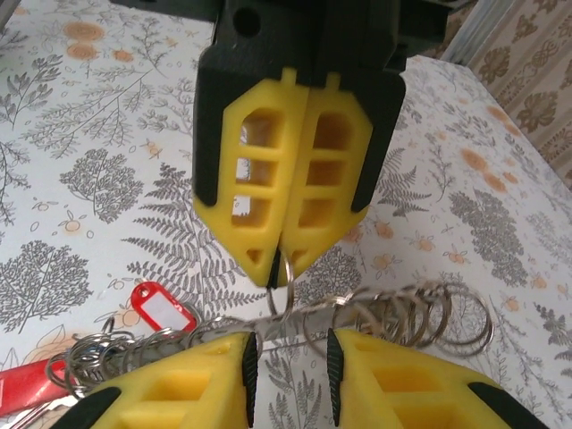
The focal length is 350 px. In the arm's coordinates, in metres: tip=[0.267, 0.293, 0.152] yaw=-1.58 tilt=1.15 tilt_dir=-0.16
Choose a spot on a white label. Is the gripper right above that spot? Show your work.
White label: at (164, 313)
Spot straight below the gripper: (214, 427)
Gap right in the image ≈ -0.040 m
Gap up in the image ≈ 0.063 m
Image right, in the arm's axes = (cos(yaw), sin(yaw)) = (cos(-1.58), sin(-1.58)) = (-0.009, -1.000)
Image up, in the arm's axes = (-sin(yaw), cos(yaw)) = (1.000, -0.009)
Move = gap right × image right + gap up × image up = -0.040 × (-0.009, -1.000) + 0.063 × (1.000, -0.009) = (0.063, 0.039) m
Target = tip + move = (0.267, 0.293) + (0.063, 0.039) = (0.330, 0.332) m
Length of the move = √(0.063² + 0.039²) = 0.074 m
Lined up (within 0.02 m)? 0.074 ≥ 0.02, so no
